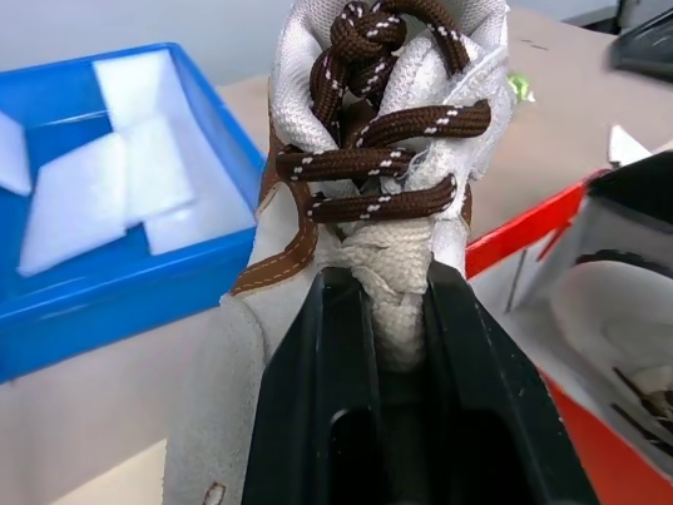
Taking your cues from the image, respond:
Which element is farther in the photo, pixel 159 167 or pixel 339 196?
pixel 159 167

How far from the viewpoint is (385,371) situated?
7.5 cm

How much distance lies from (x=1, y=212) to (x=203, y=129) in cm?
17.1

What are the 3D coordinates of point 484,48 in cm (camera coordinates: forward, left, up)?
(9.0, -2.7, 3.8)

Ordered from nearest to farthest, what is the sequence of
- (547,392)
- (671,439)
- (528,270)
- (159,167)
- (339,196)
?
(547,392) → (339,196) → (671,439) → (528,270) → (159,167)

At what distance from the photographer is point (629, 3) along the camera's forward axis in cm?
108.4

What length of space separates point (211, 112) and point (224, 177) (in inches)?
2.18

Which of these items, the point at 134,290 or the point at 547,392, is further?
the point at 134,290

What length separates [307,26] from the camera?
3.78 inches

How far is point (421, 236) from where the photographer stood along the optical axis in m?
0.080

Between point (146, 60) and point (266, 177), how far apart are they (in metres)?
0.427

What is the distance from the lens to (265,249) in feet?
0.382

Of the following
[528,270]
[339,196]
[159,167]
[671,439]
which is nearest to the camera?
[339,196]

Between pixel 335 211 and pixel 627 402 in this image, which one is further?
pixel 627 402

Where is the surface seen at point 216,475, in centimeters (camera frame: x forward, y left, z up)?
(9.1, 2.2, -4.1)

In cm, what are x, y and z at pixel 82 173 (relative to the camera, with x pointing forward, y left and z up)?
(37.8, 19.6, 6.1)

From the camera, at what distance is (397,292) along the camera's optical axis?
7.6 cm

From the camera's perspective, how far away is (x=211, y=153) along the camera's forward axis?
1.353 feet

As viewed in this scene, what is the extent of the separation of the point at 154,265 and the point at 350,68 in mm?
202

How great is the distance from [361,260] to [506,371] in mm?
28

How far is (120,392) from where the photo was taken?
26.8 centimetres

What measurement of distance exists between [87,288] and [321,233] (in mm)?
207

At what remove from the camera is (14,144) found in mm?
435
